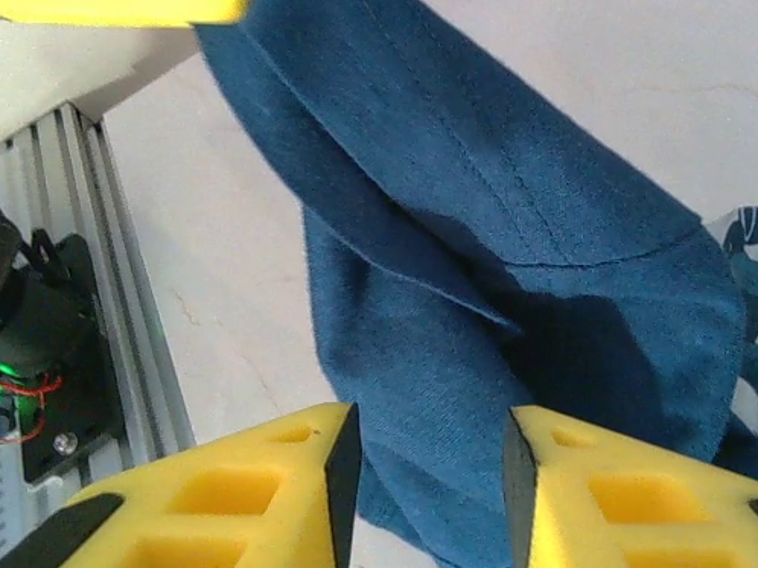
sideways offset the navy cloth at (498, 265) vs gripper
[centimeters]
Maybe 1.4 cm to the right.
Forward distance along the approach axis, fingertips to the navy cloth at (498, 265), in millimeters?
I'd say 39 mm.
